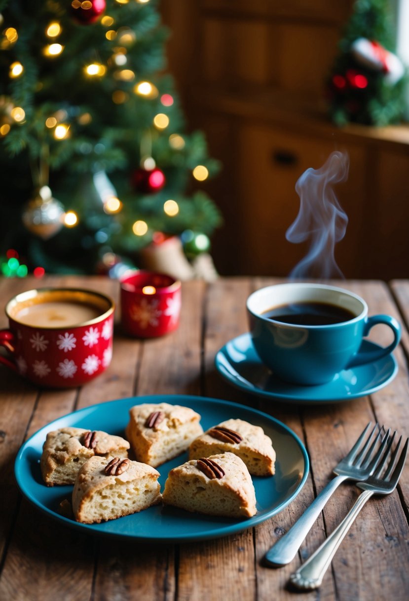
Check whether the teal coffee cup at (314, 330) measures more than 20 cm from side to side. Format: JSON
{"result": false}

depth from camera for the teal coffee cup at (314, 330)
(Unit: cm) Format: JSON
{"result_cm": 81.6}

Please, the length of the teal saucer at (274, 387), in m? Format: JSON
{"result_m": 0.147}

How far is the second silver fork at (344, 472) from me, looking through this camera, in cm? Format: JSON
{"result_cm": 74.0}

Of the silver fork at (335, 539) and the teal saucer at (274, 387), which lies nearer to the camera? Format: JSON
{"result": "silver fork"}

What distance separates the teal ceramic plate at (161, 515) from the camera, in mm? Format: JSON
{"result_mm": 690}

